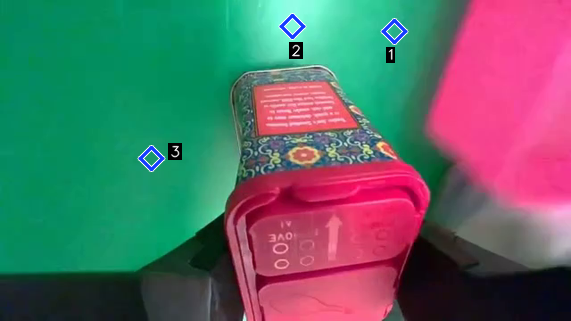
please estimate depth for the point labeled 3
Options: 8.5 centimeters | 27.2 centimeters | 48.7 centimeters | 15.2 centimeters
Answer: 15.2 centimeters
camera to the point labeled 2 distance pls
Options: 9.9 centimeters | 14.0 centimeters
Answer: 14.0 centimeters
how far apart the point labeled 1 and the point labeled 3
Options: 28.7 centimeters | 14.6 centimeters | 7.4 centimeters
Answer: 14.6 centimeters
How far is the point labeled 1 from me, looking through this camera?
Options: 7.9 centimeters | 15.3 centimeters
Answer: 15.3 centimeters
